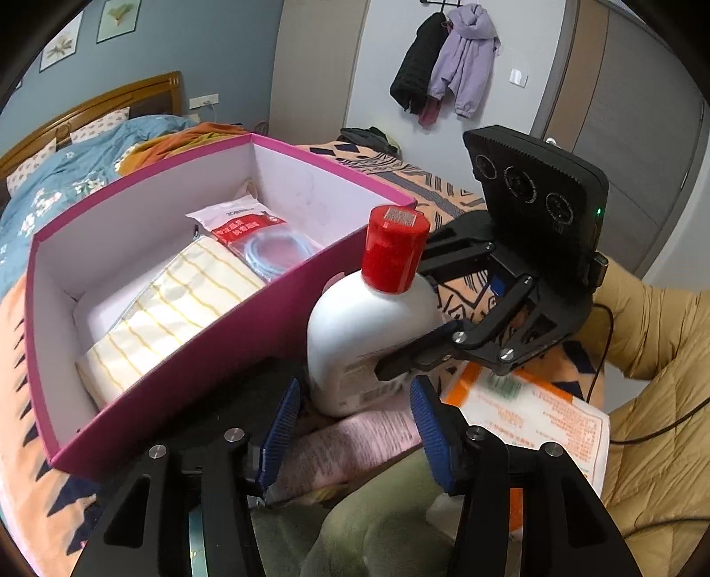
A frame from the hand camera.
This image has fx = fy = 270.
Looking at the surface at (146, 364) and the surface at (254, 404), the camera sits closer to the surface at (254, 404).
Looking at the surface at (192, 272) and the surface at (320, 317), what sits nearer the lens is the surface at (320, 317).
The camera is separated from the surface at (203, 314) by 20.6 cm.
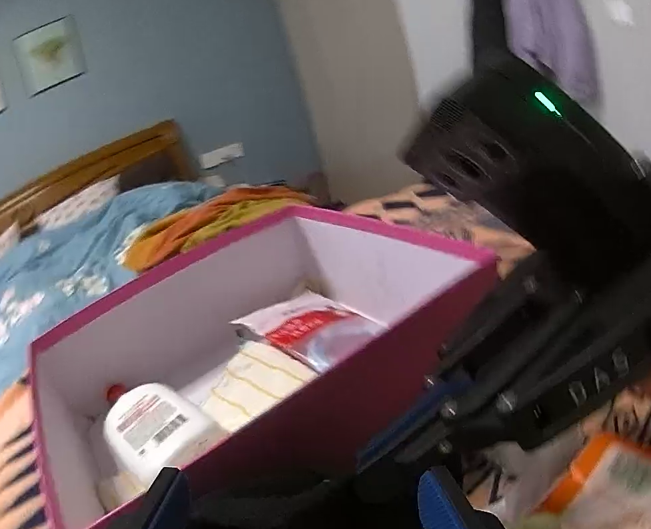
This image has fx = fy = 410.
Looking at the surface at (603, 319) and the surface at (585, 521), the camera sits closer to the surface at (603, 319).
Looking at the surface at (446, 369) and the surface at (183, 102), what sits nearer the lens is the surface at (446, 369).
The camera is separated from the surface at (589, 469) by 14.4 cm.
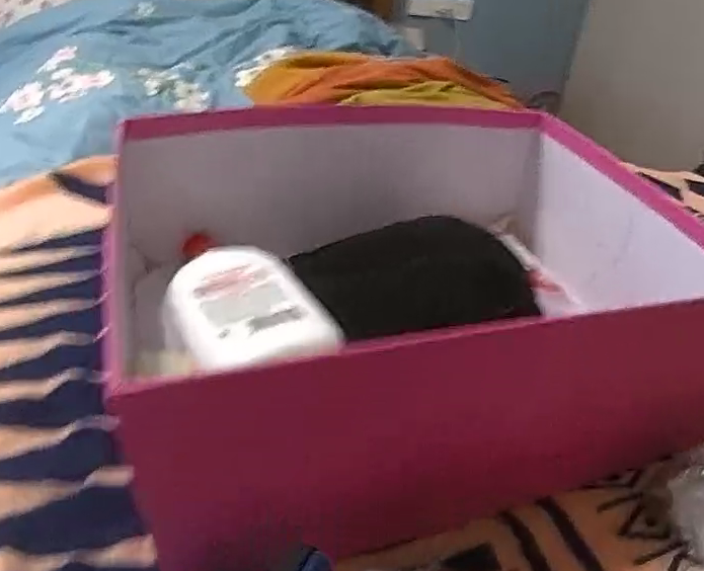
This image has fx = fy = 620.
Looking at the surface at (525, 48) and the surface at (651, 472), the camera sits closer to the surface at (651, 472).
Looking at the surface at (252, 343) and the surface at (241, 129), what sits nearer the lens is the surface at (252, 343).
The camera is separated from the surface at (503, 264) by 32.6 cm.
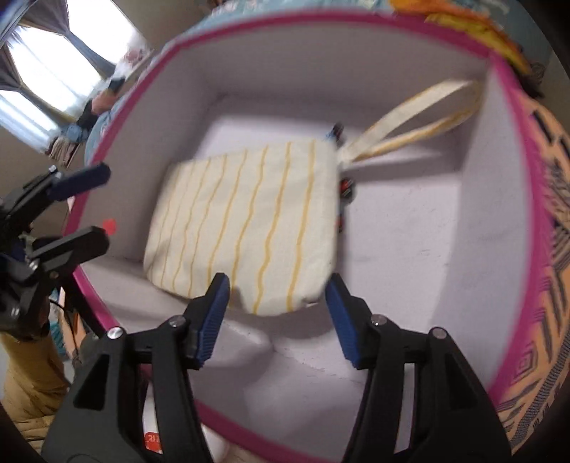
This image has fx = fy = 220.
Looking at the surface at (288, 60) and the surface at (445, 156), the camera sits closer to the surface at (445, 156).
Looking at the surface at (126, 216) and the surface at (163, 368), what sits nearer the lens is the surface at (163, 368).
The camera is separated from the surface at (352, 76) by 15.5 cm.
